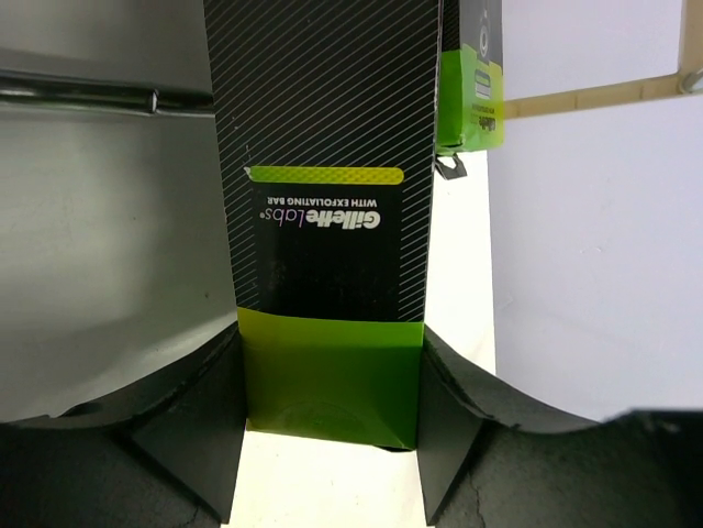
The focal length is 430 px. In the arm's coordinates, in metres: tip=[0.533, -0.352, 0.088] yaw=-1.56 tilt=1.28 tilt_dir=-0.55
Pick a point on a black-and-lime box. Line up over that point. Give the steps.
Black-and-lime box: at (325, 83)
Going straight down, the gripper lands at: (205, 312)
Gap right in the picture ≈ -0.048 m (as if seen from straight overhead; perspective puts the point's pixel right of the landing spot)
Gap up in the picture ≈ 0.056 m
Picture right, in the arm's axes = (cos(yaw), sin(yaw)) = (cos(-1.56), sin(-1.56)) = (0.011, -1.000)
Picture up, in the arm's axes = (-sin(yaw), cos(yaw)) = (1.000, 0.011)
Move = gap right * picture right + gap up * picture up = -0.048 * (0.011, -1.000) + 0.056 * (1.000, 0.011) = (0.055, 0.049) m
Goal = tip + move = (0.533, -0.352) + (0.055, 0.049) = (0.588, -0.303) m
Distance to move = sqrt(0.055^2 + 0.049^2) = 0.074 m
Already lined up (within 0.02 m)? 0.074 >= 0.02, so no
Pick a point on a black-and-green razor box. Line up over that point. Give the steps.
Black-and-green razor box: at (469, 105)
Going straight down, the gripper lands at: (205, 312)
Gap right in the picture ≈ 0.089 m
Gap up in the picture ≈ 0.106 m
Picture right, in the arm's axes = (cos(yaw), sin(yaw)) = (cos(-1.56), sin(-1.56)) = (0.011, -1.000)
Picture up, in the arm's axes = (-sin(yaw), cos(yaw)) = (1.000, 0.011)
Move = gap right * picture right + gap up * picture up = 0.089 * (0.011, -1.000) + 0.106 * (1.000, 0.011) = (0.107, -0.088) m
Goal = tip + move = (0.533, -0.352) + (0.107, -0.088) = (0.640, -0.440) m
Distance to move = sqrt(0.107^2 + (-0.088)^2) = 0.139 m
Already lined up (within 0.02 m)? 0.139 >= 0.02, so no
